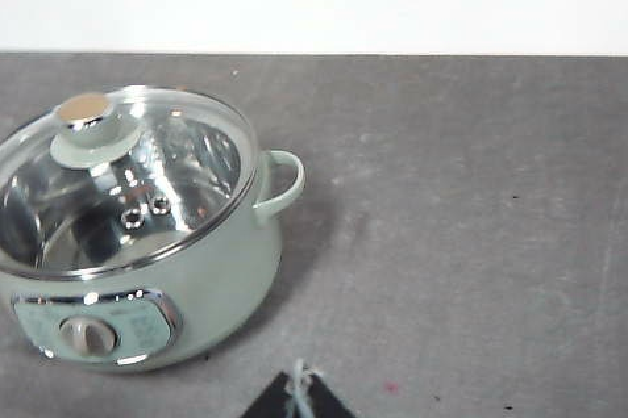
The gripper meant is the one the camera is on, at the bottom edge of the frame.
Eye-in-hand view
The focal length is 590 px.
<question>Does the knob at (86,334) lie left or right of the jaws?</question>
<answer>left</answer>
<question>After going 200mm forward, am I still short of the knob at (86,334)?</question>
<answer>Yes</answer>
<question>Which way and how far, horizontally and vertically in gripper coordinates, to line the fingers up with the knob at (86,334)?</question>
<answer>152mm to the left, then 120mm down</answer>
